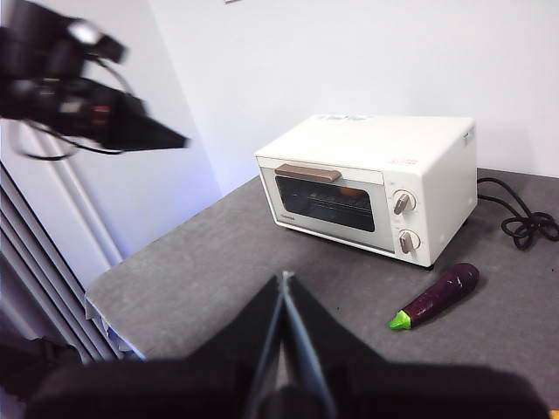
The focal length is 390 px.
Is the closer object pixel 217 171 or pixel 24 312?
pixel 24 312

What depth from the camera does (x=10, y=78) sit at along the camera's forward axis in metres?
0.38

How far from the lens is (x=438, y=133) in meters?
0.66

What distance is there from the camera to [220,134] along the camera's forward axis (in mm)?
1623

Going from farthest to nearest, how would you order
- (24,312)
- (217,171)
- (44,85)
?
(217,171) > (24,312) > (44,85)

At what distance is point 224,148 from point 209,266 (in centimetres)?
89.6

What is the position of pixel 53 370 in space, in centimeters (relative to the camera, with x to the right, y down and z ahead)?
(-26.7, 18.6, 45.2)

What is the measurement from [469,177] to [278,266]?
1.295 ft

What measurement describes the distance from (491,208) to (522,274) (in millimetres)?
192

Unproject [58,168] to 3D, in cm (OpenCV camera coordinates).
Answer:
(-81.3, -14.3, 141.0)

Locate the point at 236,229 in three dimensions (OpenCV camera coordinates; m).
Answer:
(-0.122, 0.051, 0.957)

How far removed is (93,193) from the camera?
59.33 inches

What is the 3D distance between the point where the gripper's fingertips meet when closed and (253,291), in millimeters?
631

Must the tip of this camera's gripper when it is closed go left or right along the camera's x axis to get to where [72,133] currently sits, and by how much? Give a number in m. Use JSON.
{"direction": "left", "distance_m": 0.224}

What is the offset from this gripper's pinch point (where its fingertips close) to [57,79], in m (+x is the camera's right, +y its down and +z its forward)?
(-0.228, -0.154, 0.259)

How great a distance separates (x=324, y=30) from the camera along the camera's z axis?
1.03m

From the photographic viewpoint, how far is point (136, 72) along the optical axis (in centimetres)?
151.6

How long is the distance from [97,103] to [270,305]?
383mm

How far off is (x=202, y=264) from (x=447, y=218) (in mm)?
509

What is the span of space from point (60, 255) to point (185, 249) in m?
0.80

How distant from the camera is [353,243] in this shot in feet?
2.45

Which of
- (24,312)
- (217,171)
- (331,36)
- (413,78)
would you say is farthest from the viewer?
(217,171)

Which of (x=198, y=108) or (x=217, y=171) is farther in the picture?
(x=217, y=171)

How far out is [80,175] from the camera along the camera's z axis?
1.47 m

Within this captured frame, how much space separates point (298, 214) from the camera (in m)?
0.82

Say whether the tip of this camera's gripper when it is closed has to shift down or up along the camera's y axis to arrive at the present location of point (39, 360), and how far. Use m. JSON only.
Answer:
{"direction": "down", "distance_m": 0.149}

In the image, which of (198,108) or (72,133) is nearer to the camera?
(72,133)
